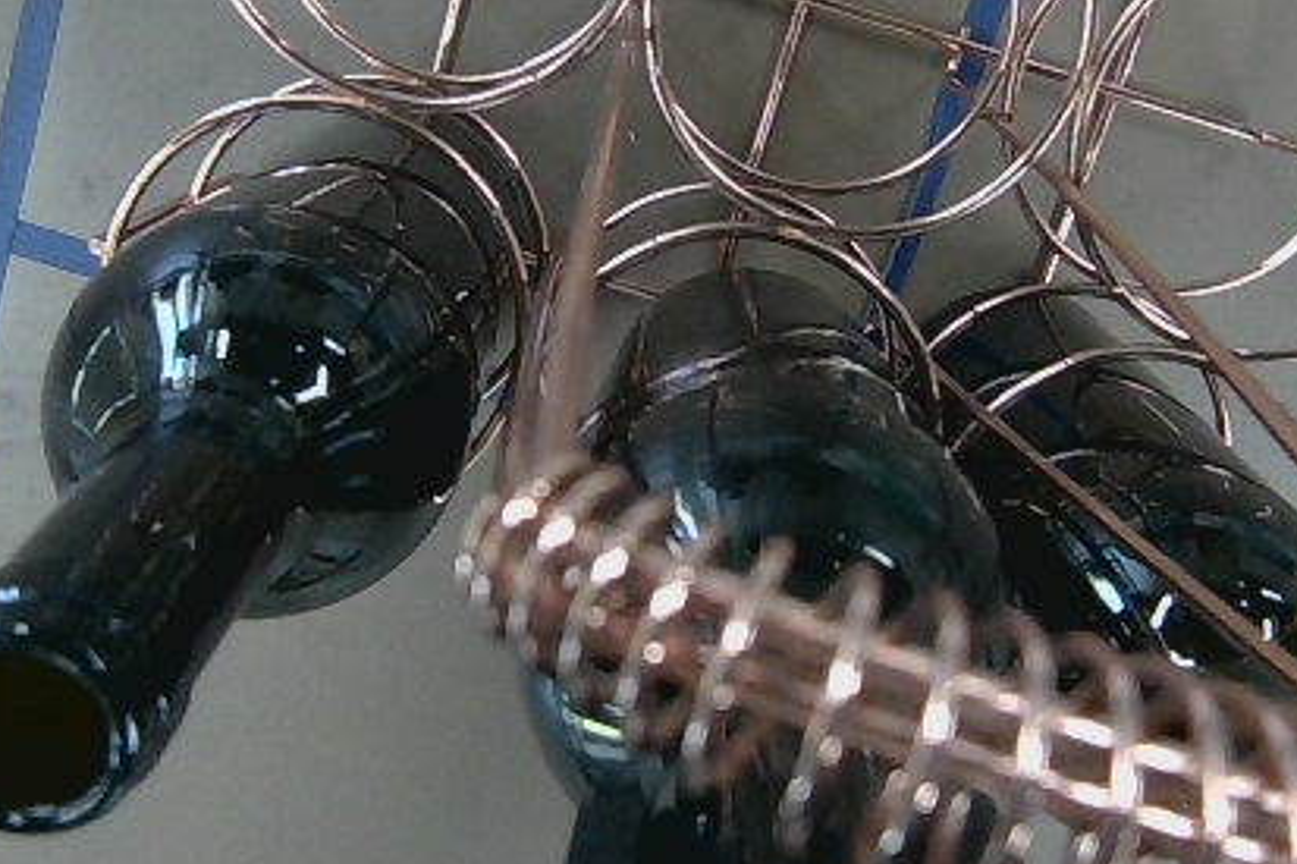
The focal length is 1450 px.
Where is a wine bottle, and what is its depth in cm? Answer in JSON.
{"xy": [271, 366], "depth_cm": 21.7}
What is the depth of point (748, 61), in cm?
38.4
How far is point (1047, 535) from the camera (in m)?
0.276
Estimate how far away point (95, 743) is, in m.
0.153
